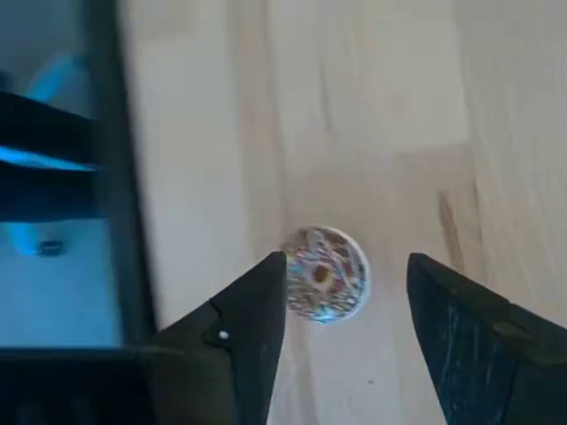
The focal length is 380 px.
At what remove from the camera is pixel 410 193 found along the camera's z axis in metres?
0.191

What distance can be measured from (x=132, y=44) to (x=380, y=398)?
0.841 ft

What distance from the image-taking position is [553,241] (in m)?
0.168

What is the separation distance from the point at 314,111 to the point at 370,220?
6.6 centimetres

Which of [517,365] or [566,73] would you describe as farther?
[566,73]

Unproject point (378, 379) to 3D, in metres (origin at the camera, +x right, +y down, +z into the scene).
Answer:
(0.051, 0.089, 0.201)

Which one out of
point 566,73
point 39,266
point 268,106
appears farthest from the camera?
point 39,266

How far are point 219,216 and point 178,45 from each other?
106 mm

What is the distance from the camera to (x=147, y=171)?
0.819 feet

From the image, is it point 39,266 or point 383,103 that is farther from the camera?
point 39,266

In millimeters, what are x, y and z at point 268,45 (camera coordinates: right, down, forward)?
(-8, -93, 216)

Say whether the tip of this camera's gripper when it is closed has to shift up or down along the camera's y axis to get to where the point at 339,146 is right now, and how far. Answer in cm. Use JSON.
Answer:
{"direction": "up", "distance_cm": 5.4}

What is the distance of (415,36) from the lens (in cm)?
18.7

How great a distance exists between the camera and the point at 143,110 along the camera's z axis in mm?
249

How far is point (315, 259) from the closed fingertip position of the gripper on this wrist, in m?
0.089

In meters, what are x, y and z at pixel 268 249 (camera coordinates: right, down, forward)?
(-0.008, 0.021, 0.222)

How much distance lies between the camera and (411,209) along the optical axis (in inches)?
7.53

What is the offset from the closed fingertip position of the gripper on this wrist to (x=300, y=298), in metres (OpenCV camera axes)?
(-0.011, 0.025, 0.090)

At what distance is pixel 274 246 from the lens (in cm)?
22.0

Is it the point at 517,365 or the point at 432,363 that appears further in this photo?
the point at 432,363

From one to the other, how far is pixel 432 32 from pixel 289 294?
15.0 cm

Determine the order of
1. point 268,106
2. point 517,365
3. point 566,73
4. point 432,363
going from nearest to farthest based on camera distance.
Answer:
point 517,365, point 432,363, point 566,73, point 268,106

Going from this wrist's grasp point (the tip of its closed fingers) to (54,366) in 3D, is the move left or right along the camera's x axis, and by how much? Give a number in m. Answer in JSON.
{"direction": "left", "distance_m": 0.041}

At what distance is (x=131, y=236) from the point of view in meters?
0.254

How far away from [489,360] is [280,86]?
0.182m

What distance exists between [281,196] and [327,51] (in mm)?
82

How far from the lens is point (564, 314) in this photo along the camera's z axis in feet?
0.550
